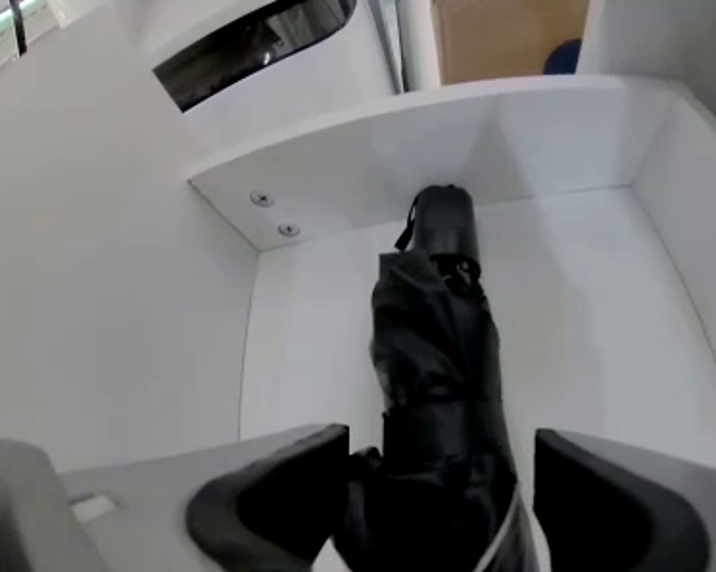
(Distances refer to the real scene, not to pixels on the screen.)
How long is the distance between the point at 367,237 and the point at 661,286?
19.2 centimetres

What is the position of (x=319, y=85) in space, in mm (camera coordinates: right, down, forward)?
(-80, -338, 449)

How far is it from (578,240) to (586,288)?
0.033m

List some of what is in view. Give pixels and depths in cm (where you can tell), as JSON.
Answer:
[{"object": "umbrella", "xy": [436, 356]}, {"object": "open drawer", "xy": [688, 313], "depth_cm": 9.7}]

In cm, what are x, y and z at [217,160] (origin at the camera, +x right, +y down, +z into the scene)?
(-8.6, -7.3, 16.6)

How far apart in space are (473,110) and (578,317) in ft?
0.412

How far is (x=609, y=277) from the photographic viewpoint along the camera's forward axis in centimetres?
12.7

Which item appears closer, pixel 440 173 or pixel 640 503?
pixel 640 503

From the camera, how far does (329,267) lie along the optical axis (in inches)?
7.88

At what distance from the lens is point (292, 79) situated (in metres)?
0.435

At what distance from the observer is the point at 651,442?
8.7 centimetres

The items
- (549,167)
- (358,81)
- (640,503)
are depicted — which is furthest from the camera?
(358,81)

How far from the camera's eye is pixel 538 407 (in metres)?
0.120

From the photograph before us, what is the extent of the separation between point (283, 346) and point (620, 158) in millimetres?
250

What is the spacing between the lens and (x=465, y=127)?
5.19 inches

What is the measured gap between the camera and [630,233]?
129 millimetres

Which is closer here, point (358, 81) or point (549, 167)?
point (549, 167)

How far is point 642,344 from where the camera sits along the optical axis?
0.106 meters
